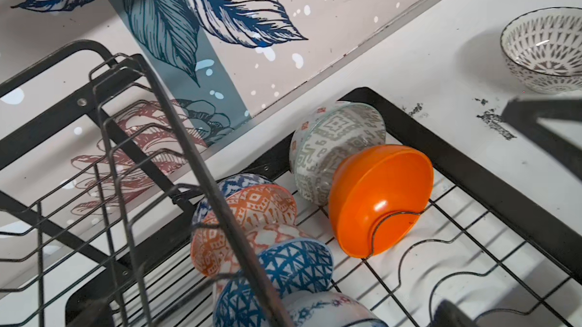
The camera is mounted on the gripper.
Query: If one sentence says the plain orange bowl near column 384, row 180 is not left of centre and another says the plain orange bowl near column 384, row 180 is not right of centre, which sentence is wrong, the first or the second?
Result: the second
Query: If only the right half of the picture were kept, would the plain orange bowl near column 384, row 180 be cropped out?
Result: no
